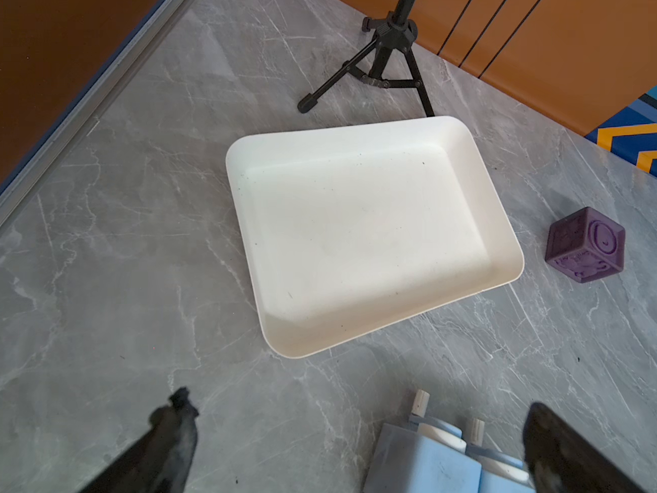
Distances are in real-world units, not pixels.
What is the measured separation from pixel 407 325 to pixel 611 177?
1.346 ft

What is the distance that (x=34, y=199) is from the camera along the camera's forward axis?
30.3 centimetres

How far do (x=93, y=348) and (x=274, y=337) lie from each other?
0.433ft

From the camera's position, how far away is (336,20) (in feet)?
1.440

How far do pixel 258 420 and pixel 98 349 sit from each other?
5.15 inches

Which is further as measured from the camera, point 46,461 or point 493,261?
point 493,261

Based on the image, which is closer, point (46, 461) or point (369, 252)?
point (46, 461)

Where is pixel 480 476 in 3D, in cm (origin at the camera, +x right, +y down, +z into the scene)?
(10.7, 15.0, 23.2)

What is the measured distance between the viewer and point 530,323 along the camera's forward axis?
0.361 m

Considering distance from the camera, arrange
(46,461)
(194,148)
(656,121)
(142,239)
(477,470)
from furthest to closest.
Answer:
(656,121)
(194,148)
(142,239)
(46,461)
(477,470)

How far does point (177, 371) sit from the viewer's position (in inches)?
11.20

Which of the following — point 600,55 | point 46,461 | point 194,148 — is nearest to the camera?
point 46,461

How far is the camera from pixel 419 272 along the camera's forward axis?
1.149ft

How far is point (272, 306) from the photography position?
1.026 feet

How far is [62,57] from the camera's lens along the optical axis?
1.161 ft

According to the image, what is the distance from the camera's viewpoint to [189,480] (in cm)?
26.5

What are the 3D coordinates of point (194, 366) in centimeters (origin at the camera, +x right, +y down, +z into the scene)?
(-10.5, 8.9, 28.8)

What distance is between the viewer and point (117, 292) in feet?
0.965

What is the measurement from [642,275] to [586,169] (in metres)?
0.156

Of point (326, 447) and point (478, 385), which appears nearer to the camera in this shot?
point (326, 447)

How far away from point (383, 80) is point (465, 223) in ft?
0.608

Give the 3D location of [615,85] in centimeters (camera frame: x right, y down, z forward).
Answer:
(41.1, -21.6, 43.2)

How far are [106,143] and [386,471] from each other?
35.2 centimetres
